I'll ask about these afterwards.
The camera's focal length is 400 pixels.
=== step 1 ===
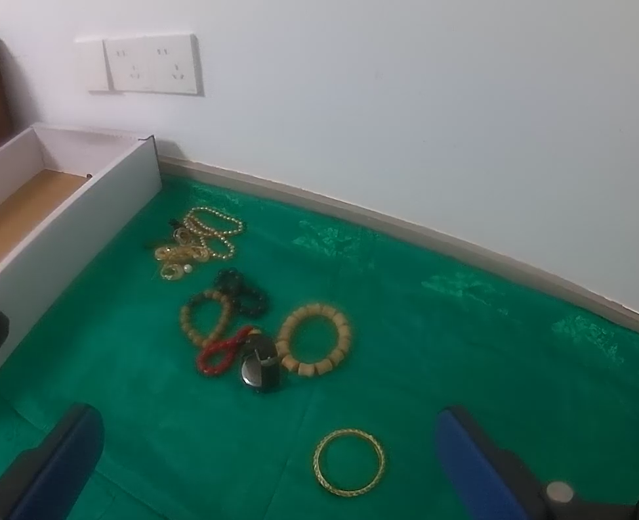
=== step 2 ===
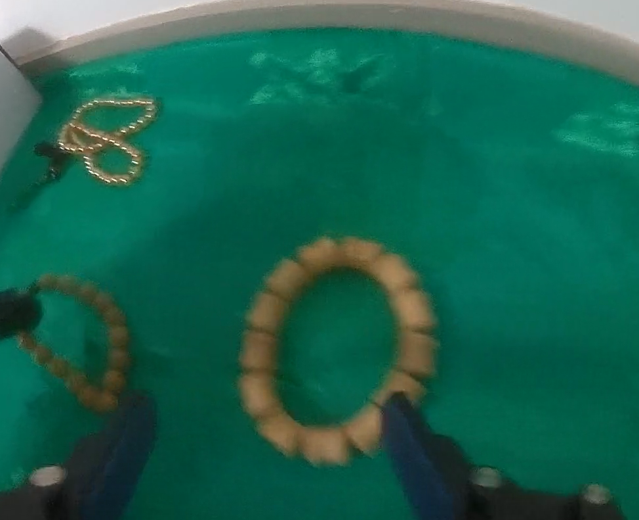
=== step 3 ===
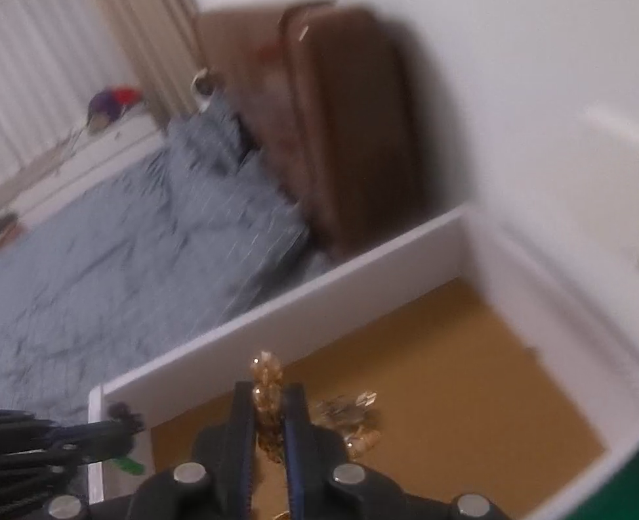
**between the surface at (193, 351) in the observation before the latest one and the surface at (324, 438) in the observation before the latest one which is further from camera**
the surface at (193, 351) in the observation before the latest one

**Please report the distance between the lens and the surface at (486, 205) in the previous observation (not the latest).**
~18.1 centimeters

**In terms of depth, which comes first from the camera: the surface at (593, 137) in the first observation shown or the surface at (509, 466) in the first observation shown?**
the surface at (509, 466) in the first observation shown

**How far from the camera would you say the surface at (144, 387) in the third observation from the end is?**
~37.5 centimeters

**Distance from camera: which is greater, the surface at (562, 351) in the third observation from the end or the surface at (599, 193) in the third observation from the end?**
the surface at (562, 351) in the third observation from the end

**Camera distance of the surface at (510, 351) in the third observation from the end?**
~44.7 centimeters

